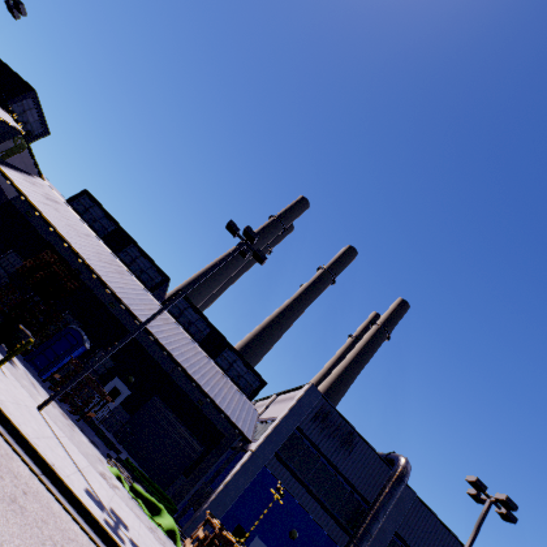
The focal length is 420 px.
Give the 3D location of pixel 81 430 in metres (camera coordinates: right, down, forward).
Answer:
(-9.32, 7.64, 22.11)

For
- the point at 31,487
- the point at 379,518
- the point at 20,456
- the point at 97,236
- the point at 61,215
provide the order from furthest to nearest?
the point at 97,236, the point at 61,215, the point at 379,518, the point at 20,456, the point at 31,487

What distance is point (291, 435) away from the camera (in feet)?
81.1

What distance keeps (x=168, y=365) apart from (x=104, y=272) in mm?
8275

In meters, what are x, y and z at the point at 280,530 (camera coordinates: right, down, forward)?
(0.54, 13.40, 22.93)

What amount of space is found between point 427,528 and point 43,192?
33.1 meters

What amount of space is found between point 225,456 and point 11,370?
1691 centimetres

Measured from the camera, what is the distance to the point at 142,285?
1286 inches

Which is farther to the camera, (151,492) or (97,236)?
(97,236)

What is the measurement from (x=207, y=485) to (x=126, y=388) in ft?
31.8

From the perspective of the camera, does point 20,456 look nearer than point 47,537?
No

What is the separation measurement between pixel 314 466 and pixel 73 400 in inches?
557

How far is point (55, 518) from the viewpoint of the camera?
9.27 metres

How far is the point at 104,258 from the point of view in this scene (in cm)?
3011

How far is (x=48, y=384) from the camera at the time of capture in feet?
82.8

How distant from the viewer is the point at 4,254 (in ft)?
102

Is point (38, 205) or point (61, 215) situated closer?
point (38, 205)

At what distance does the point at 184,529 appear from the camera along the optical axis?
2199 centimetres

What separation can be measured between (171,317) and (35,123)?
17.9 meters

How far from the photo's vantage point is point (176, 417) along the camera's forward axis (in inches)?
1191

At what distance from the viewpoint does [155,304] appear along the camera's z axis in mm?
31722

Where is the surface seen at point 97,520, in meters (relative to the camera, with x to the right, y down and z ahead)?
(-4.07, 5.76, 10.67)

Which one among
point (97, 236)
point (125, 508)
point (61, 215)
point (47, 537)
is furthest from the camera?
point (97, 236)
